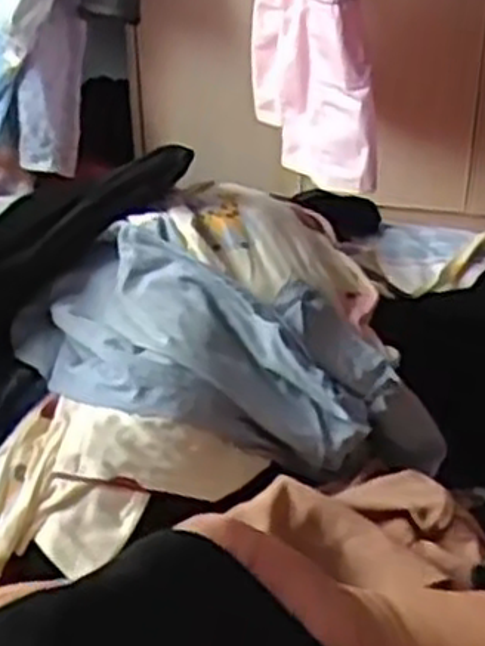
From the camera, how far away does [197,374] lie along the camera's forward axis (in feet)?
2.675

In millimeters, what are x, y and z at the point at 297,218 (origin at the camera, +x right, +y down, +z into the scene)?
(57, -108, 1014)

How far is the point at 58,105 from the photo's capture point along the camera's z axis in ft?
6.576

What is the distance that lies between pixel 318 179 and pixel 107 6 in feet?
1.836

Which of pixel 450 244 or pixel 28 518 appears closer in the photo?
pixel 28 518

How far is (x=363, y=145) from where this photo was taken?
1.535 m

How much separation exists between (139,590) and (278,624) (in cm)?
4.2

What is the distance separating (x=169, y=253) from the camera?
2.896ft

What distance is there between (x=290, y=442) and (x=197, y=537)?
1.827ft

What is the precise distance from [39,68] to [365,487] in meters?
1.366

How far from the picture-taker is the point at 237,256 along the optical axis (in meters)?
0.902

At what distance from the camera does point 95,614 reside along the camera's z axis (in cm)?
26.1

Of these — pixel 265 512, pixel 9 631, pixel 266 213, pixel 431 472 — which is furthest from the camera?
pixel 266 213

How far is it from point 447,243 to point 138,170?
44.8 centimetres

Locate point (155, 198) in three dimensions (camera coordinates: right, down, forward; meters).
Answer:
(-0.083, -0.120, 0.950)

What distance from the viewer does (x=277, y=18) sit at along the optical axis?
163.7cm

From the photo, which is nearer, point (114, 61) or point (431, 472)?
point (431, 472)

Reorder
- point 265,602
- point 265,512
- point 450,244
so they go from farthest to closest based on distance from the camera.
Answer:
point 450,244 > point 265,512 > point 265,602

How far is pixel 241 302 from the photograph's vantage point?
0.849m

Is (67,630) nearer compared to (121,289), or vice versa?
(67,630)

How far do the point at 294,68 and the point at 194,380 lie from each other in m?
0.899

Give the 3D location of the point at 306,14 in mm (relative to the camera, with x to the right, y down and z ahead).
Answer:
(99, -472, 1481)

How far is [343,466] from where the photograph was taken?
84.7 cm
